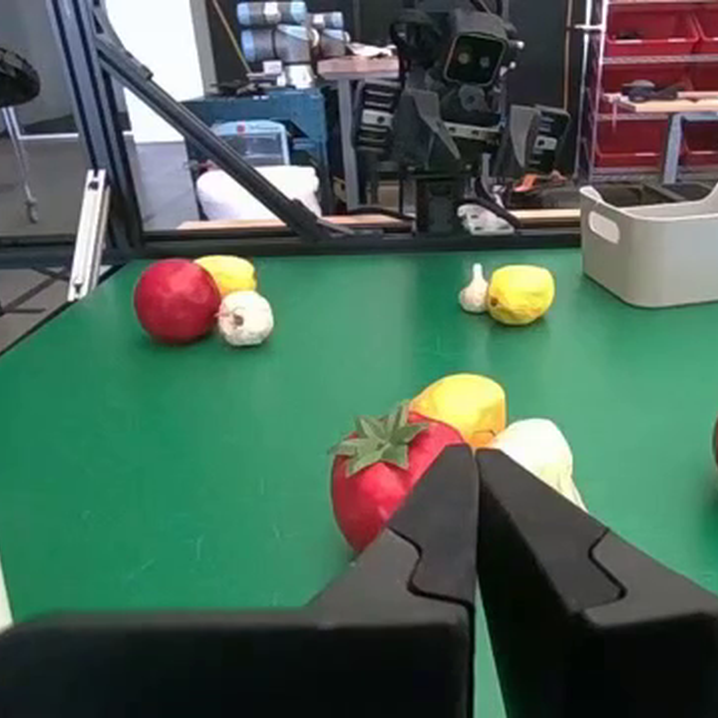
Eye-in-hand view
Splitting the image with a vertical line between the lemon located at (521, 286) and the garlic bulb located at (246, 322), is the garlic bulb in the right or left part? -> left
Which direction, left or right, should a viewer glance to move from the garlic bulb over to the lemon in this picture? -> right
